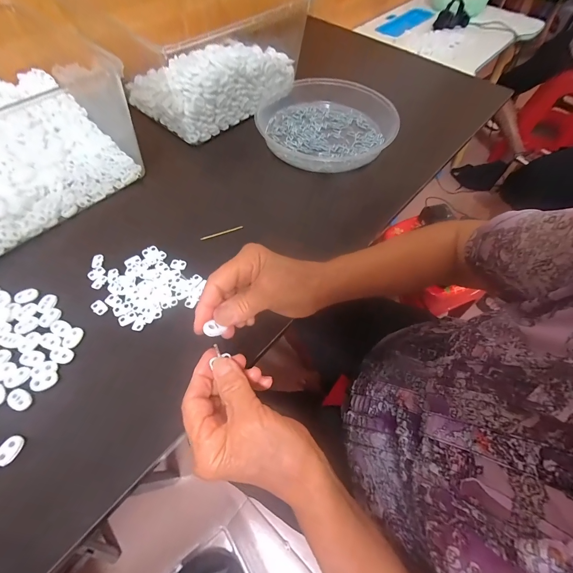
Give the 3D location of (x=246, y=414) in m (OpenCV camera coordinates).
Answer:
(-0.028, 0.088, 0.197)

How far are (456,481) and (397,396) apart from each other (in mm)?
107

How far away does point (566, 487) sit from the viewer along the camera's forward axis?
0.16m

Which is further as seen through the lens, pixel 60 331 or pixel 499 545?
pixel 60 331

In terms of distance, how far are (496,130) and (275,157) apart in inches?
75.52

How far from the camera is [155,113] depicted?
0.49 metres

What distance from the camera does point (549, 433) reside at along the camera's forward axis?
18.0cm

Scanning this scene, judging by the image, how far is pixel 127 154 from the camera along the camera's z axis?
442 mm

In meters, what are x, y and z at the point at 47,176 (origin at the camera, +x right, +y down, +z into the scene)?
(-0.337, -0.154, 0.401)

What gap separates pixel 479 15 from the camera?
107.9cm

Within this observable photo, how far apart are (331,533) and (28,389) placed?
298mm

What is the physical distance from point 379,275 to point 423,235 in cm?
8.5

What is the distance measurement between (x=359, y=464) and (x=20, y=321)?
1.360 ft

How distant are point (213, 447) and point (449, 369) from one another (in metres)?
0.22

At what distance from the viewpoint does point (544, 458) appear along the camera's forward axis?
0.566ft

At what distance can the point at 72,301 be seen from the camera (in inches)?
12.82

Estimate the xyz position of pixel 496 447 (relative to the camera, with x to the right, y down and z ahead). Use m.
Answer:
(0.151, 0.116, 0.205)

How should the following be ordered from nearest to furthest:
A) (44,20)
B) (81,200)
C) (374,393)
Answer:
(374,393), (81,200), (44,20)

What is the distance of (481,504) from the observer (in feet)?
0.67

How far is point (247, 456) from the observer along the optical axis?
188 mm

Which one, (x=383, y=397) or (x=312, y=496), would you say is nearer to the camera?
(x=312, y=496)

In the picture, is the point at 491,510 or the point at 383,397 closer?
the point at 491,510

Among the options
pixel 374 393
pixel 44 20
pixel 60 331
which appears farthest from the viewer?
pixel 44 20
